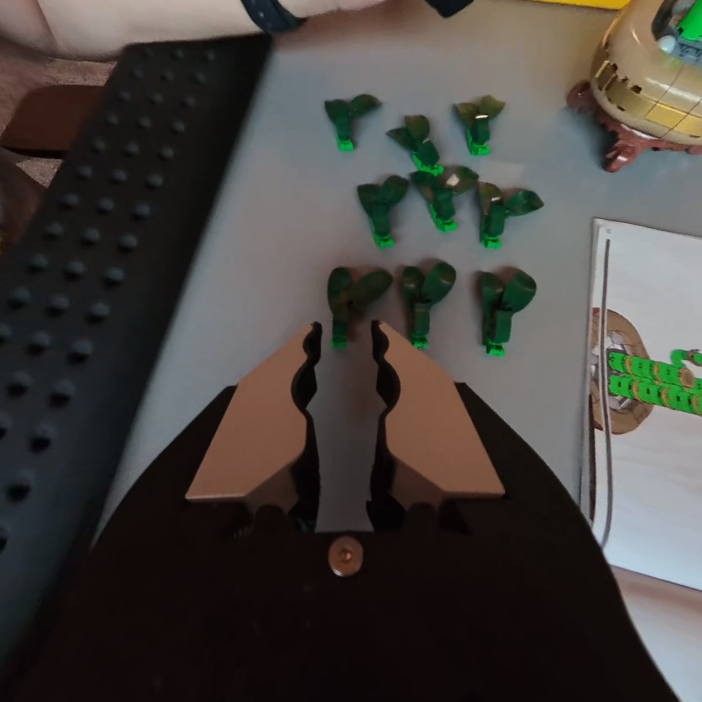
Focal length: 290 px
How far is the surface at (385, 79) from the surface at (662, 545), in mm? 334 millimetres
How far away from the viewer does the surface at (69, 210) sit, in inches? 6.9 inches
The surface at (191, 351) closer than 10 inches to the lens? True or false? true
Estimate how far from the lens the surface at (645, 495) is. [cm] 14.4 centimetres
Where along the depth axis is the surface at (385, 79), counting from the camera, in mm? 226 millimetres
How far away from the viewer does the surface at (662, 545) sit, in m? 0.138 metres
